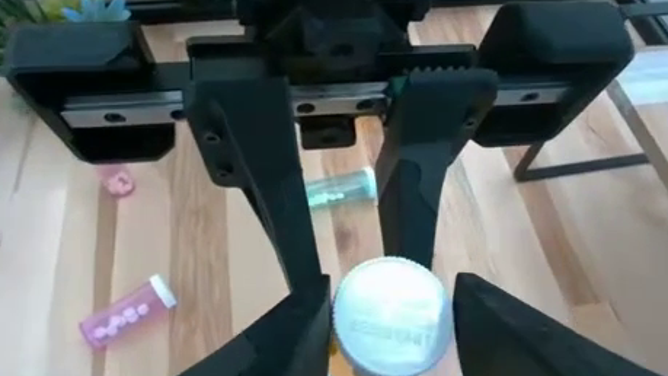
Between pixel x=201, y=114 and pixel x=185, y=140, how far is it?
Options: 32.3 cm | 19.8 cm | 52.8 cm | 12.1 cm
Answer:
32.3 cm
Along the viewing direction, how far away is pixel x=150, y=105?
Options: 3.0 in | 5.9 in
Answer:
5.9 in
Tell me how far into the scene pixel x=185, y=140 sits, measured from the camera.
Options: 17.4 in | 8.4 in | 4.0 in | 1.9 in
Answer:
17.4 in
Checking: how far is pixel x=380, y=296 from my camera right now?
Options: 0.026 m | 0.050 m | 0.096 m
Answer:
0.096 m
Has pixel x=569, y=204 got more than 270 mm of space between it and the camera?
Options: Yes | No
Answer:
Yes
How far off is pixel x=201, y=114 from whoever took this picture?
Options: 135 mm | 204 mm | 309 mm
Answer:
135 mm
